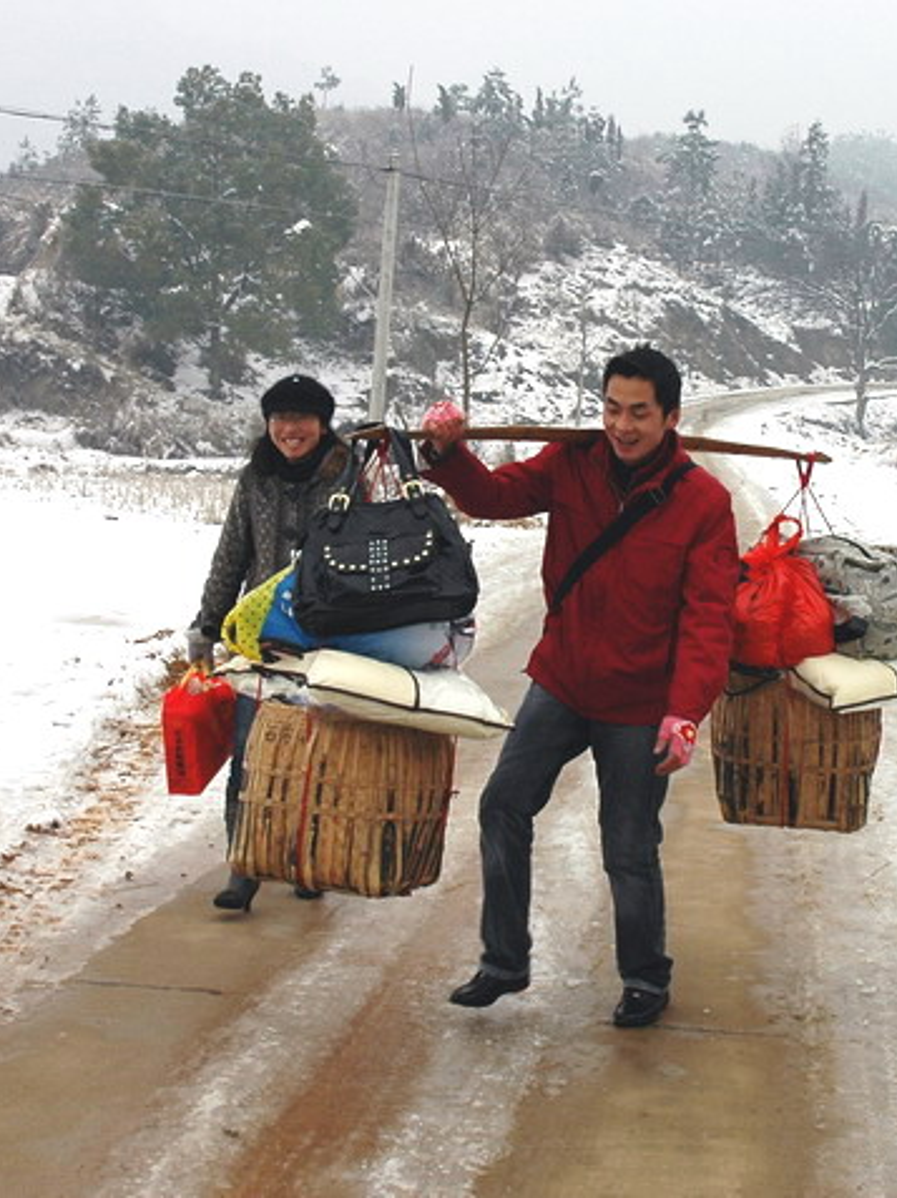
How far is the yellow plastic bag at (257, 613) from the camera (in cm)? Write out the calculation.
Endpoints: (292, 563), (252, 661)
Real span ~ 33.2 cm
Apparent span = sqrt((292 - 252)**2 + (661 - 563)**2) = 106 px
Focal length ~ 1510 px
Depth = focal length * real span / apparent span = 1510 * 33.2 / 106 = 472.9 cm
